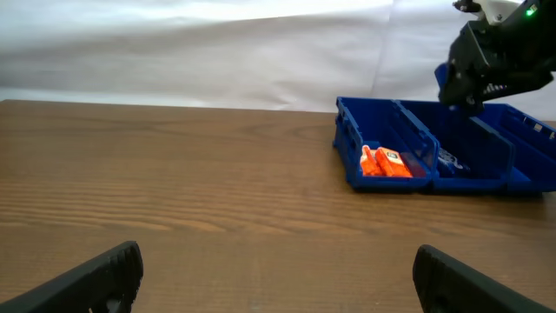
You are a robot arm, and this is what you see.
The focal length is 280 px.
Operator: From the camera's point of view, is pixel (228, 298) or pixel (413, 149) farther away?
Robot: I'd go with pixel (413, 149).
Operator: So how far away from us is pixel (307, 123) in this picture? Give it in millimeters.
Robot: Estimated at 560 millimeters.
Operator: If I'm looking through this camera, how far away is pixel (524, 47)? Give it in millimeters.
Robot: 272 millimeters, roughly.
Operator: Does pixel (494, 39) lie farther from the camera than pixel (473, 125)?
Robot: No
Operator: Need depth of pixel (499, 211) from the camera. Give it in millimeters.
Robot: Roughly 371 millimeters from the viewpoint.
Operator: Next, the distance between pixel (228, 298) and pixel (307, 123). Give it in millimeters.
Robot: approx 380 millimeters
